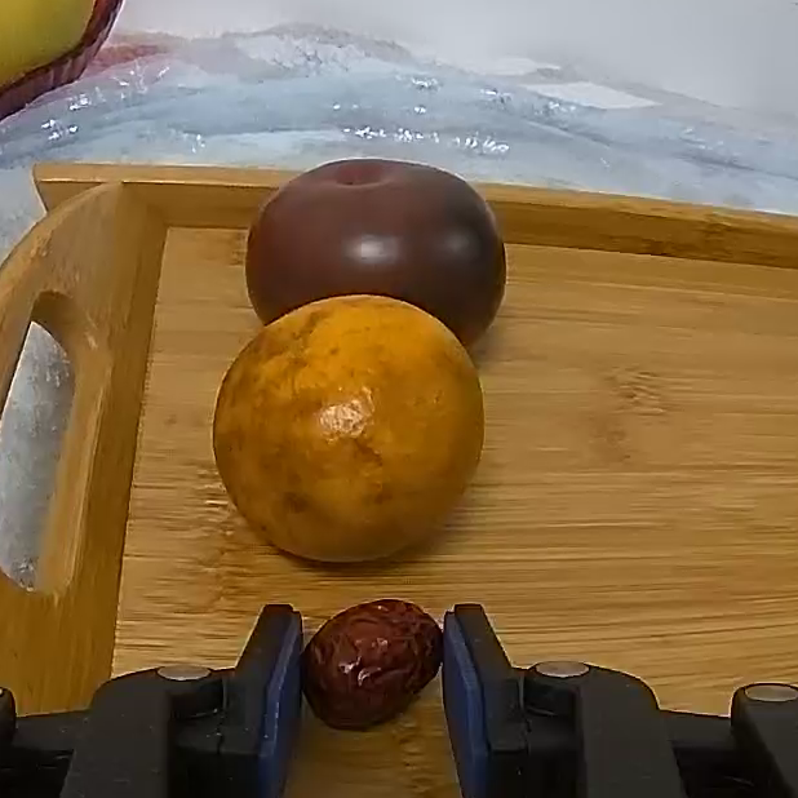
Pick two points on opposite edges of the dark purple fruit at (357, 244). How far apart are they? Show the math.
Actual size ≈ 6.3 cm
Edge pixels: (249, 232), (503, 262)
Apparent size = sqrt((503 - 249)^2 + (262 - 232)^2) = 256 px
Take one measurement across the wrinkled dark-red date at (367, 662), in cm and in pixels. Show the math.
Actual size ≈ 2.5 cm
Edge pixels: (316, 714), (421, 610)
Apparent size = sqrt((421 - 316)^2 + (714 - 610)^2) = 148 px
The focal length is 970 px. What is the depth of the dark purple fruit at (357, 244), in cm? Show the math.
Distance from the camera = focal length * actual size / apparent size = 970 * 6.3 / 256 = 23.9 cm
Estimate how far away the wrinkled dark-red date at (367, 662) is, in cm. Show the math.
Distance from the camera = focal length * actual size / apparent size = 970 * 2.5 / 148 = 16.4 cm
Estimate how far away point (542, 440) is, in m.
0.234
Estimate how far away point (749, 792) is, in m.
0.087
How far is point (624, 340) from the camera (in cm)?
27.4
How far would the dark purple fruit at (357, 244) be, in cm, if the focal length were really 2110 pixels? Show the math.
Distance from the camera = focal length * actual size / apparent size = 2110 * 6.3 / 256 = 51.9 cm
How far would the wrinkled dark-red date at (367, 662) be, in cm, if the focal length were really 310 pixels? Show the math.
Distance from the camera = focal length * actual size / apparent size = 310 * 2.5 / 148 = 5.2 cm
